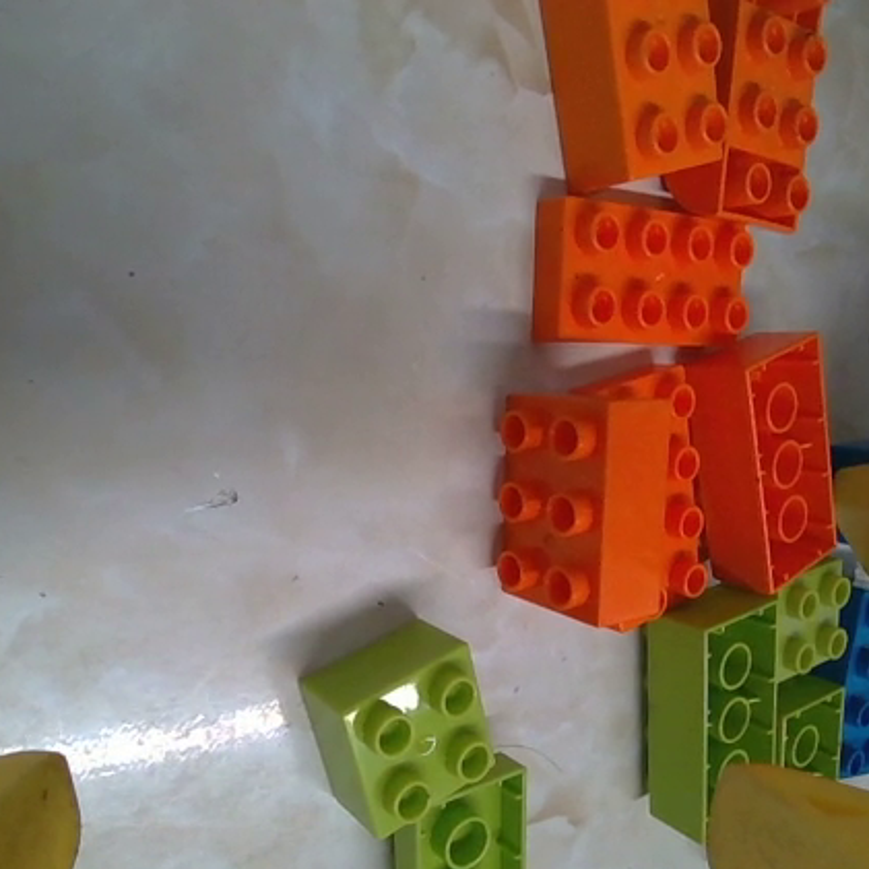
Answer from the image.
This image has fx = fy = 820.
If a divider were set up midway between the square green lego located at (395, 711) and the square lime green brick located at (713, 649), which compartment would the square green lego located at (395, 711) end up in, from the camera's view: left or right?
left

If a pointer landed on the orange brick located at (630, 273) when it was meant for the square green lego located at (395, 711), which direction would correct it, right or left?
left

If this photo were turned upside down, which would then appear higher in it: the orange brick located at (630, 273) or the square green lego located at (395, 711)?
the square green lego

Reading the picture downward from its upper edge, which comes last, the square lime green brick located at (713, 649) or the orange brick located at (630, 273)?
the square lime green brick

